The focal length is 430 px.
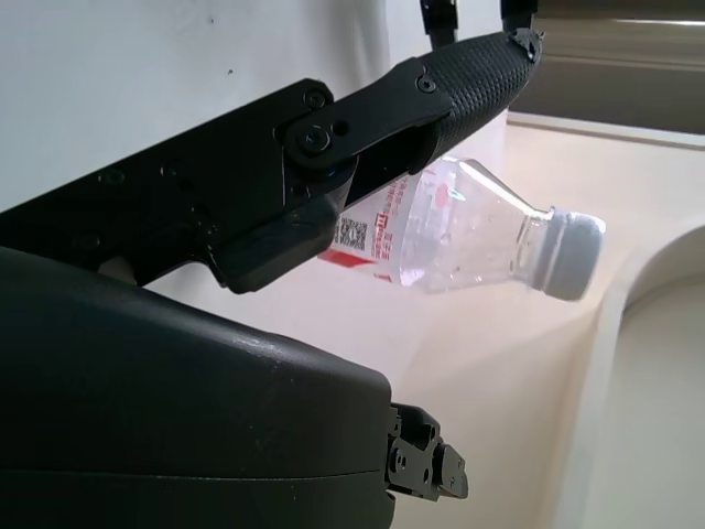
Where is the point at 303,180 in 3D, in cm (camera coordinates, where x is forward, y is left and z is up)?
(7.8, 1.0, 1.5)

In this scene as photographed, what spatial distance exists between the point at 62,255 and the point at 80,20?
0.400ft

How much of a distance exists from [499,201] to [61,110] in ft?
0.512

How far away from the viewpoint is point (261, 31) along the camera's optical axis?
215mm

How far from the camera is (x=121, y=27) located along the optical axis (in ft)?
0.506

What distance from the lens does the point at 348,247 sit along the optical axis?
0.170 metres

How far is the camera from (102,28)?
0.489 feet

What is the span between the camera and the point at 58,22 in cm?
13.7

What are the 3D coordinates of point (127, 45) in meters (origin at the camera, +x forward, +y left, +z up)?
(0.158, 0.087, 0.081)

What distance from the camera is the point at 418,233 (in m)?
0.160

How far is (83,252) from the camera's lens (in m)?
0.065

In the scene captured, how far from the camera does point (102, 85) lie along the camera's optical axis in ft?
0.506

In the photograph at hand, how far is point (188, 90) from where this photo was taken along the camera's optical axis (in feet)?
0.613

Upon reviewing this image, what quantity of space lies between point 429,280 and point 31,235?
0.435 feet

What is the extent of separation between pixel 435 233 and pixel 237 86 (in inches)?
4.97

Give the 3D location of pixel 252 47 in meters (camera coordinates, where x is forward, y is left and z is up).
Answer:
(0.212, 0.054, 0.107)
